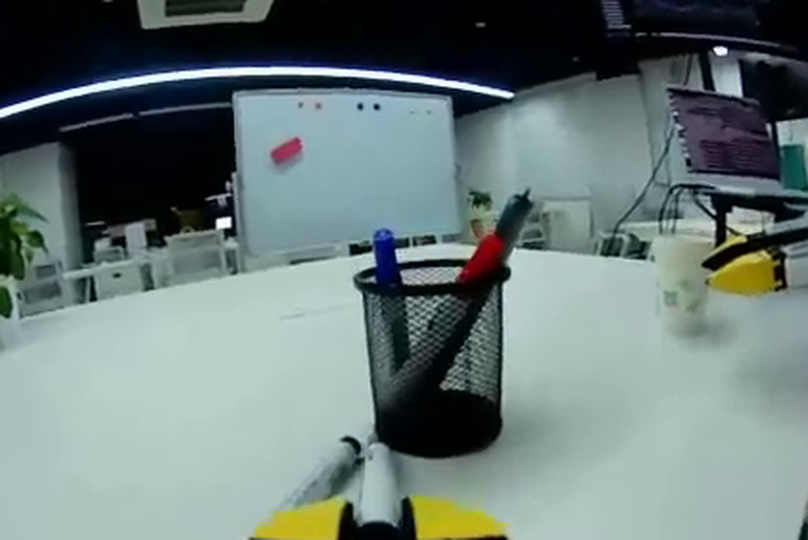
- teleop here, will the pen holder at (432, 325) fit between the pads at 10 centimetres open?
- yep
